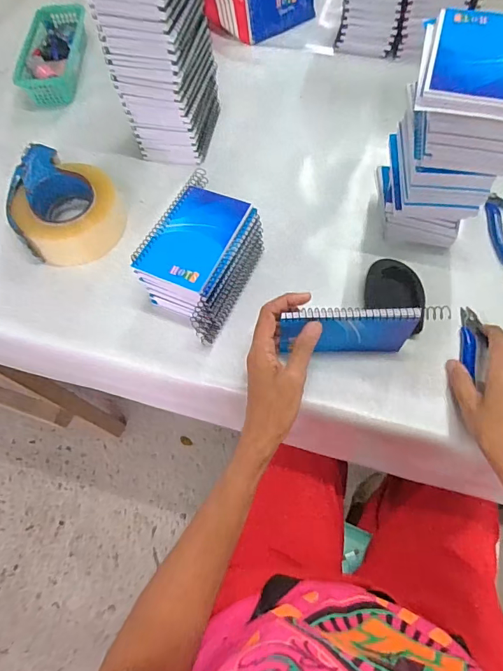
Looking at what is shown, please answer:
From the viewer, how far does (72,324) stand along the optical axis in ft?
1.668

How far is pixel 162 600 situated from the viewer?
1.117 feet

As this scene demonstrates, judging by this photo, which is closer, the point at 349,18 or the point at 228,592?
the point at 228,592

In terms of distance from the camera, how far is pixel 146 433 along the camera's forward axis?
1.188 metres

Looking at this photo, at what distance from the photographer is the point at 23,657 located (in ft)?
3.077

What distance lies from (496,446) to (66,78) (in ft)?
2.465

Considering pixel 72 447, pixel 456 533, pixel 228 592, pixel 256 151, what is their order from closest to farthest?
pixel 228 592, pixel 456 533, pixel 256 151, pixel 72 447

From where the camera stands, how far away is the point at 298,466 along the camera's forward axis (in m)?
0.598

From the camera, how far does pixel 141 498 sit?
1127 mm

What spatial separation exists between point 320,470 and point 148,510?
69.5cm

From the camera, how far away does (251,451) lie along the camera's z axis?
374 mm

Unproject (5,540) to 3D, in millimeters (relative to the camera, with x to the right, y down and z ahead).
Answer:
(-624, 521, 1062)

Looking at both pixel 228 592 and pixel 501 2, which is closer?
pixel 228 592

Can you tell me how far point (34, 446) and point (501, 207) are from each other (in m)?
1.213

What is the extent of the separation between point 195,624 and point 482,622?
1.167 ft

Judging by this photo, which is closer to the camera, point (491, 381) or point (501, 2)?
point (491, 381)

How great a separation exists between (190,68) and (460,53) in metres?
0.301

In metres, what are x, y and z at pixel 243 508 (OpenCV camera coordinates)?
(-0.007, 0.153, 0.368)

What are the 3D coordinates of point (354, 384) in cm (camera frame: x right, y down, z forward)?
(10.9, 5.2, 44.4)

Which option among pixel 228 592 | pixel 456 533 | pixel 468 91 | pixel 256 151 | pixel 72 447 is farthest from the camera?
pixel 72 447

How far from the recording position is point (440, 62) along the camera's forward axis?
14.65 inches

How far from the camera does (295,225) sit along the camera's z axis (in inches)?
21.69

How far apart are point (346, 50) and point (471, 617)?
82.1 cm
